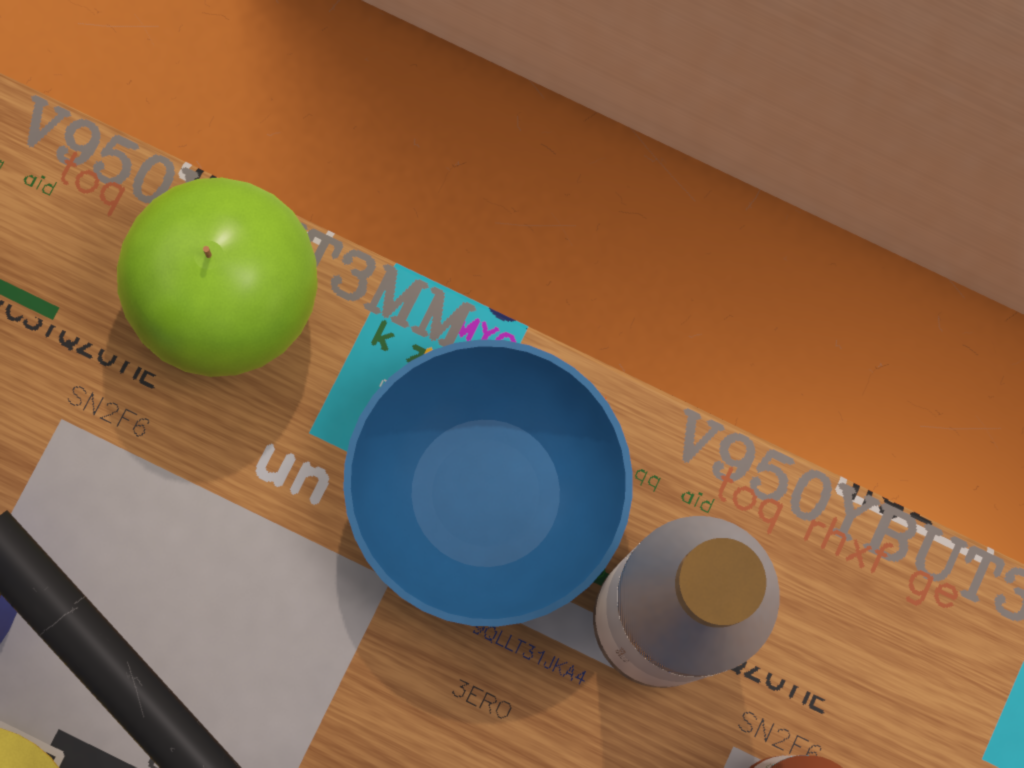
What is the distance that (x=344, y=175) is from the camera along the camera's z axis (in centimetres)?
161.9

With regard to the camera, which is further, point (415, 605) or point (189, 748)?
point (415, 605)

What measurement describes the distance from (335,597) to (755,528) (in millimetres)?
185

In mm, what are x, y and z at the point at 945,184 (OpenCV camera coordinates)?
(304, -140, 1445)

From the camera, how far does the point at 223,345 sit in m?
0.841

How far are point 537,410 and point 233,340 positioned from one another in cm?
13.8

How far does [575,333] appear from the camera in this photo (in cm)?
160.4

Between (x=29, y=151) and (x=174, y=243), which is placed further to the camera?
(x=29, y=151)

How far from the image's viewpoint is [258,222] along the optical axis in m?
0.842

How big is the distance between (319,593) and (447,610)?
0.066m

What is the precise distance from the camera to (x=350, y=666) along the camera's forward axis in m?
0.881

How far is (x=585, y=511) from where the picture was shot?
88.3 centimetres

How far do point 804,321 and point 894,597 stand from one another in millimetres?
734

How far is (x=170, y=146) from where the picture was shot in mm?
1617

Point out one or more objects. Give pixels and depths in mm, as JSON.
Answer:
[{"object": "bowl", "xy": [488, 482], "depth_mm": 894}]

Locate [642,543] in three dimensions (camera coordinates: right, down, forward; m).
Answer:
(0.048, 0.059, 0.763)

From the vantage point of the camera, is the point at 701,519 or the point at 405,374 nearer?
the point at 701,519

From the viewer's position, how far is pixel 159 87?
162.5cm
